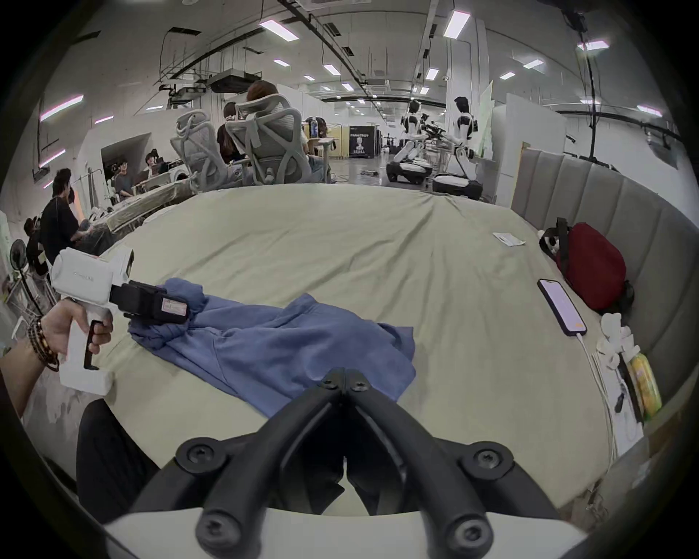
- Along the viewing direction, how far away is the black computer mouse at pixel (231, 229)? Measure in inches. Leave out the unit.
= Not visible
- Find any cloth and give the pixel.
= (287, 352)
